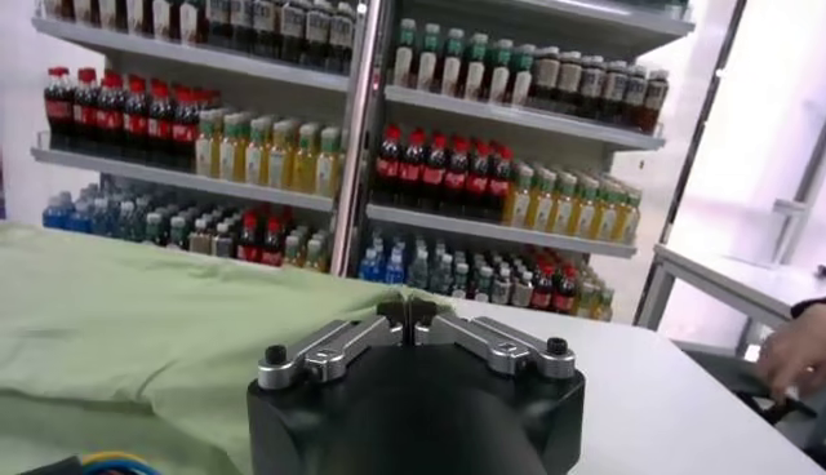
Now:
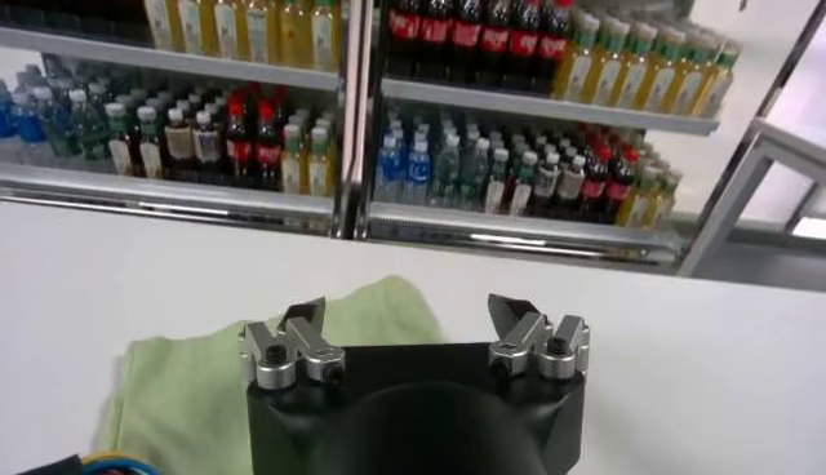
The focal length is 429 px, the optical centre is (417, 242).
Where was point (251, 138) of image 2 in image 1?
[258, 245]
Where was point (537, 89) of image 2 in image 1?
[489, 217]
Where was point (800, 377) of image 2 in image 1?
[578, 349]
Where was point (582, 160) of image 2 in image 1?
[530, 275]
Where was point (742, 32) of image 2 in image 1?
[640, 183]
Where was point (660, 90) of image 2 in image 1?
[585, 222]
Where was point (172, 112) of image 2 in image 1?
[198, 221]
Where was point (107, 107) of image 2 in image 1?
[147, 216]
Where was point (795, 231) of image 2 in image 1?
[746, 357]
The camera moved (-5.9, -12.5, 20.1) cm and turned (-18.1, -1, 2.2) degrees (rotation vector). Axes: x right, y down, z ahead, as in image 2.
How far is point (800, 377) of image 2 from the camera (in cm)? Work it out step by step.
Match in image 1: (578, 349)
Lens distortion: small
Corrected for the turn = (578, 349) rotated by (18.1, 1, -2.2) degrees = (584, 205)
Disparity in x = 584 - 800 = -216 px
Pixels from centre = 584 - 417 = 167 px
Depth = (focal length × move right - pixels from centre × move ahead) / disparity = (429 × (-5.9) - 167 × 20.1) / (-216) = (-2531.1 - 3356.7) / (-216) = -5887.8 / (-216) = 27.3 cm
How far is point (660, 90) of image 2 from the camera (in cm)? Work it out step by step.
Match in image 1: (585, 222)
Lens distortion: small
Corrected for the turn = (585, 222) rotated by (18.1, 1, -2.2) degrees = (602, 71)
Disparity in x = 602 - 660 = -58 px
Pixels from centre = 602 - 417 = 185 px
Depth = (focal length × move right - pixels from centre × move ahead) / disparity = (429 × (-5.9) - 185 × 20.1) / (-58) = (-2531.1 - 3718.5) / (-58) = -6249.6 / (-58) = 107.8 cm
